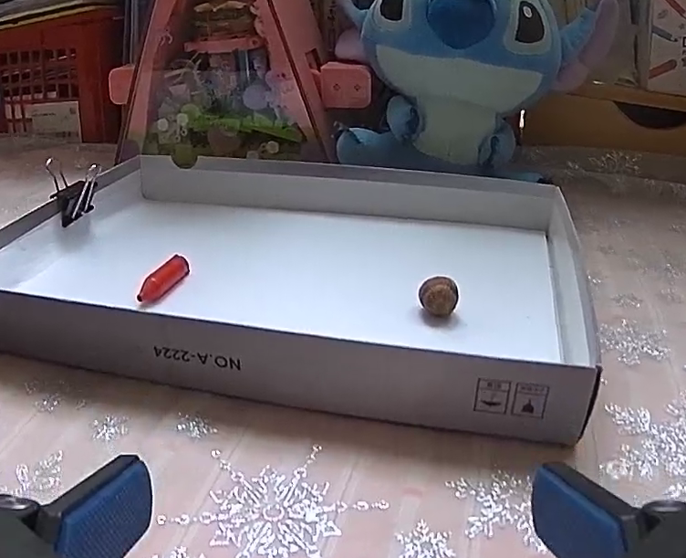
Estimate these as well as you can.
From where the picture was taken, pixel <358, 279> is about 369 millimeters away.
The actual distance between the blue plush toy at pixel <462, 68> and pixel <578, 457> is close to 302 millimeters.
Measured from the camera, the blue plush toy at pixel <462, 68> is 453 millimeters away.
Measured point to point, pixel <191, 244> and pixel <272, 531> are 239 millimeters apart.
The depth of pixel <578, 457> is 238 millimeters.
Comparing pixel <320, 373> and pixel <272, 531>, the smaller distance from the camera belongs to pixel <272, 531>.
The range from the camera to pixel <191, 244> is 409 millimeters.
The camera is separated from pixel <293, 480> by 226 millimeters.
